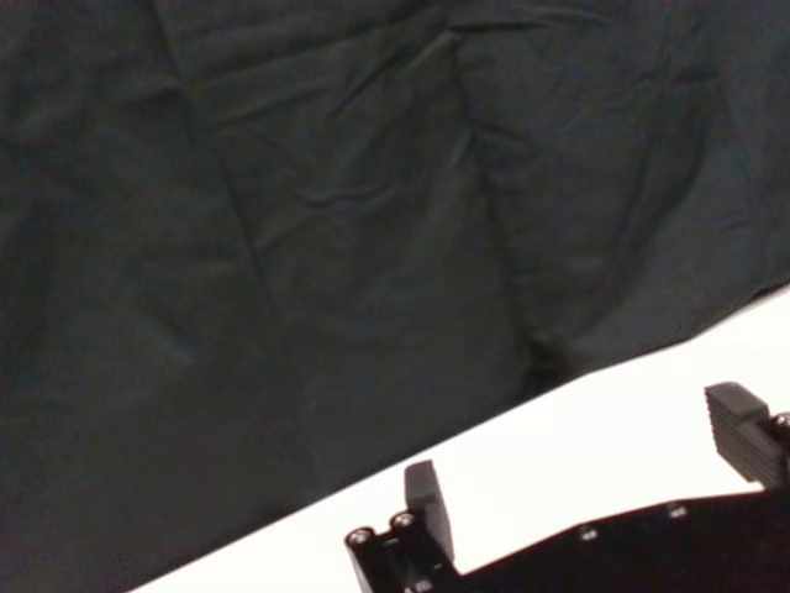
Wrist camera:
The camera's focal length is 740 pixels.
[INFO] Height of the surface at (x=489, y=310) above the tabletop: 2.8 inches
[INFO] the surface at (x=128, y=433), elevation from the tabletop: 3.8 inches
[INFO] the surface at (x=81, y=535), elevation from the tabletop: 2.0 inches
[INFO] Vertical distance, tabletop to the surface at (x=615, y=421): 0.0 inches
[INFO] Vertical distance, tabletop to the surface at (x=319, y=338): 4.1 inches
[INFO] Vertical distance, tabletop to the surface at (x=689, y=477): 0.0 inches
